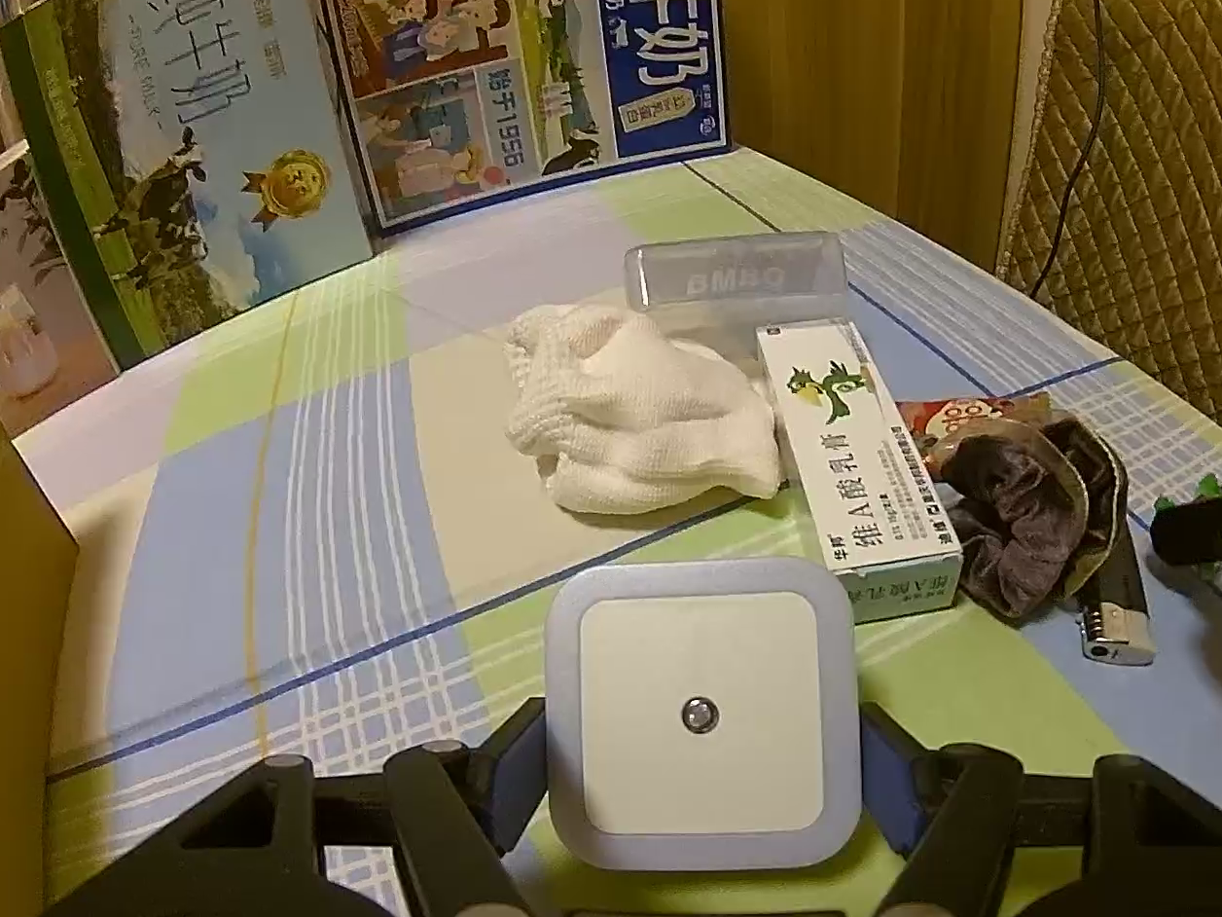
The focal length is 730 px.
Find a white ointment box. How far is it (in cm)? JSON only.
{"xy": [854, 465], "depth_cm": 21.5}
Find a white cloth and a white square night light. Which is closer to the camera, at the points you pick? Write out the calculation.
White cloth: at (627, 418), depth ≈ 22.3 cm
White square night light: at (699, 714), depth ≈ 13.1 cm
Compare the depths: 13.1 < 22.3
Closer: white square night light
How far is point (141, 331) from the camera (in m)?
0.359
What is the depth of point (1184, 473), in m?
0.244
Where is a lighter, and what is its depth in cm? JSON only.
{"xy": [1117, 617], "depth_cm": 19.0}
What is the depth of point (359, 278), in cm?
40.7
